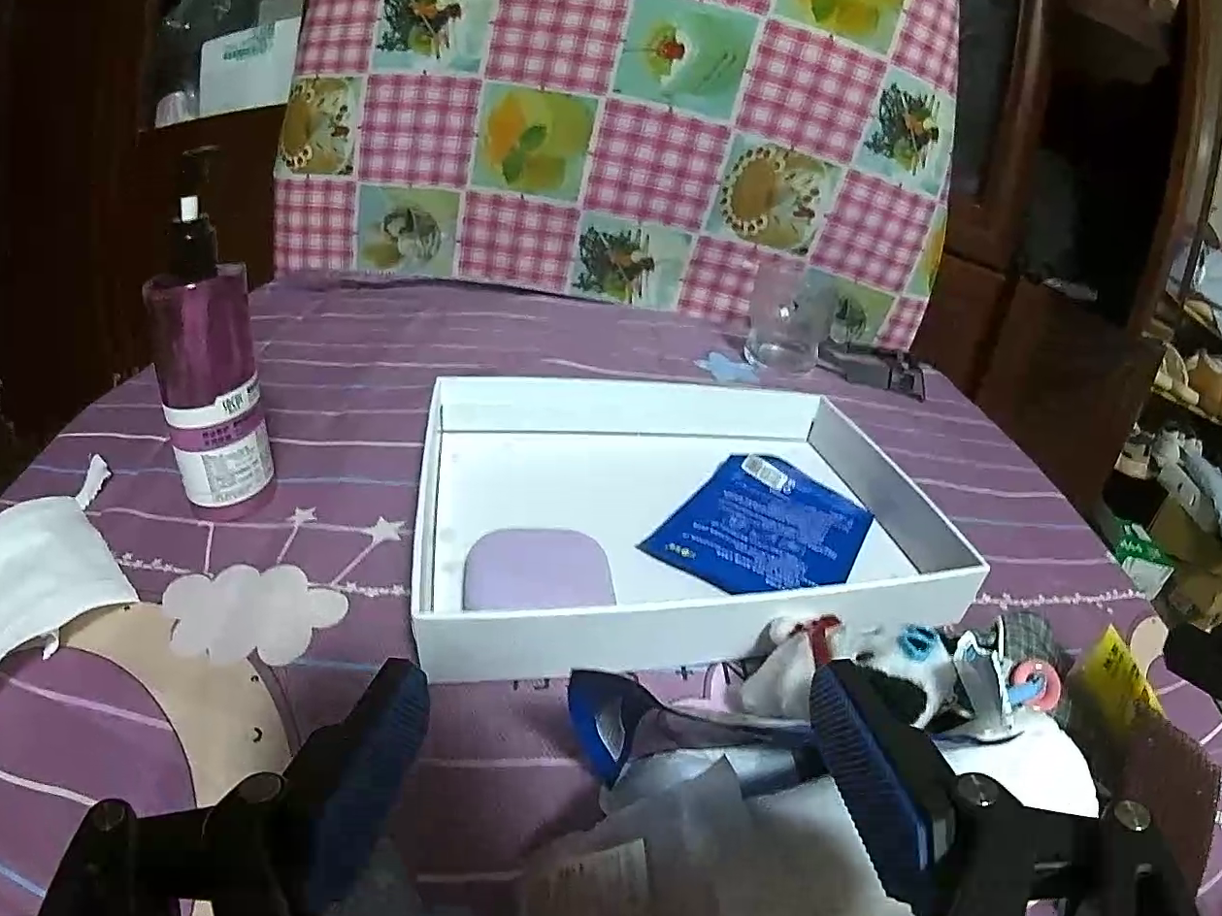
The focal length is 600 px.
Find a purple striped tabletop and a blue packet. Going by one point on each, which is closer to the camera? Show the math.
Purple striped tabletop: pixel (624, 333), depth ≈ 55.7 cm
Blue packet: pixel (758, 525), depth ≈ 31.5 cm
Comparison: 31.5 < 55.7
Answer: blue packet
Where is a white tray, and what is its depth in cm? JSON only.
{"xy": [701, 633], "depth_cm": 22.5}
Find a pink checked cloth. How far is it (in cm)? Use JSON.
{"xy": [624, 70], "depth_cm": 44.9}
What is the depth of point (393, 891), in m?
0.147
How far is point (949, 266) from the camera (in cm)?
59.9
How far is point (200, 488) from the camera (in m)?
0.256
